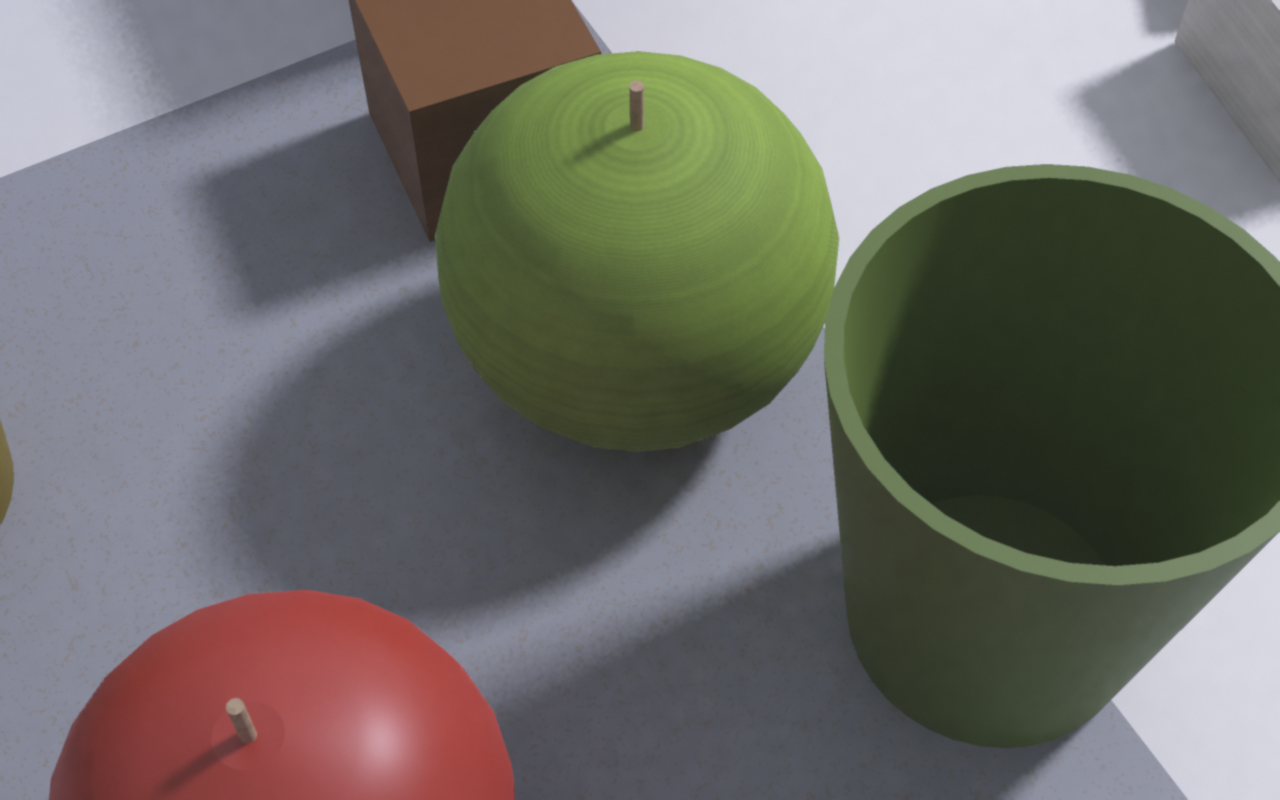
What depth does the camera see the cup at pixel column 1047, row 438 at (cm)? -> 34.1 centimeters
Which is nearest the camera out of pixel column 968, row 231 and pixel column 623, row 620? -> pixel column 968, row 231
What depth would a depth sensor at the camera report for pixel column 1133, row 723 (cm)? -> 33.4 centimeters
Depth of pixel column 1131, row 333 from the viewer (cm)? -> 31.3 centimeters
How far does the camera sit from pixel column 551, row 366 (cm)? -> 32.3 centimeters
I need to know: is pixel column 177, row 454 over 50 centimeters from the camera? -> no
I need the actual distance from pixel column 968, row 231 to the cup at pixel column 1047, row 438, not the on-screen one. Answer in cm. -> 5.8 centimeters
